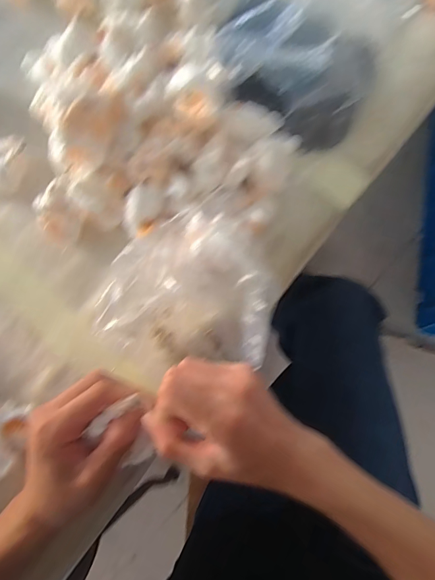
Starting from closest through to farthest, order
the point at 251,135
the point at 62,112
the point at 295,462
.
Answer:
the point at 295,462 → the point at 62,112 → the point at 251,135

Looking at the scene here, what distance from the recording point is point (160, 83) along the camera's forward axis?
35.8cm

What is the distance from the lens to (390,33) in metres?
0.428

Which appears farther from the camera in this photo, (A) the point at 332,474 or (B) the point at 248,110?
(B) the point at 248,110

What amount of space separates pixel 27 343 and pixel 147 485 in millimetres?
597

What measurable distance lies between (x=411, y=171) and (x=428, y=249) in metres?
0.330

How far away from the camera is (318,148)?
0.401m

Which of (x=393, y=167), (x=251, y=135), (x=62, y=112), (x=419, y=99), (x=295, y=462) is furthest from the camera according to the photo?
(x=393, y=167)

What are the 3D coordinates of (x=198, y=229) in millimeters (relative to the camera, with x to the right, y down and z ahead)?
(-18, -56, 339)

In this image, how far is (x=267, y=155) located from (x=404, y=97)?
193mm

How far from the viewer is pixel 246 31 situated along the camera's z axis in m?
0.395

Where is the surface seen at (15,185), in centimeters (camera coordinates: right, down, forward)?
(-21.2, -11.0, 38.8)

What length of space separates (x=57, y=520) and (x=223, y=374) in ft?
0.588

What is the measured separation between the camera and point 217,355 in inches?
14.11

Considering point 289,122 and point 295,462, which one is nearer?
point 295,462

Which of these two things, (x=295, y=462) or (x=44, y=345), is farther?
(x=44, y=345)

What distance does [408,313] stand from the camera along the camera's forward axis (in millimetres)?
1069

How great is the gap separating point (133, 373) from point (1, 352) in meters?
0.133

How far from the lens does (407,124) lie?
418 mm

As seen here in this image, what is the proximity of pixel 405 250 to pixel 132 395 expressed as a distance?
1023 mm

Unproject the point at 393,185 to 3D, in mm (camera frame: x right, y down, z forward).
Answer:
(588, -348, 1232)

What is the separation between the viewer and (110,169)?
0.364 metres

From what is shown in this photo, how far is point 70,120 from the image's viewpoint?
32.5cm
